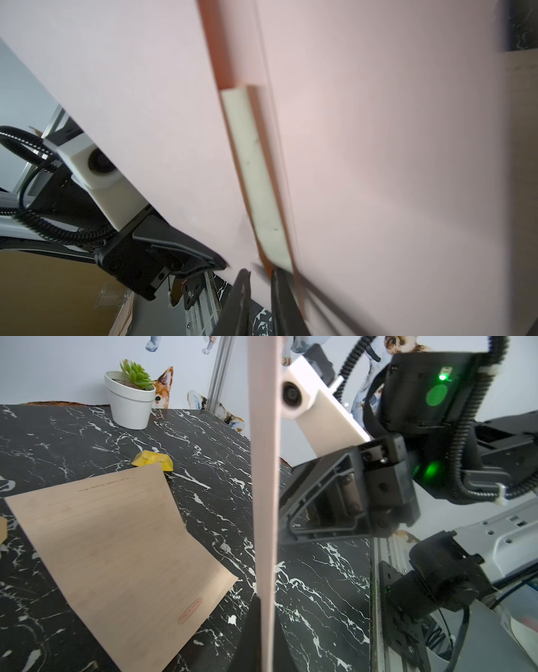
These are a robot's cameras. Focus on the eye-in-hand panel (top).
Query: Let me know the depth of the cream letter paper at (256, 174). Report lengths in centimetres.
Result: 6.1 cm
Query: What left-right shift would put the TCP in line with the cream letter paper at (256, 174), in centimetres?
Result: left 0.2 cm
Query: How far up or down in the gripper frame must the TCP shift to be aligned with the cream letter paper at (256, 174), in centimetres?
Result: up 5.9 cm
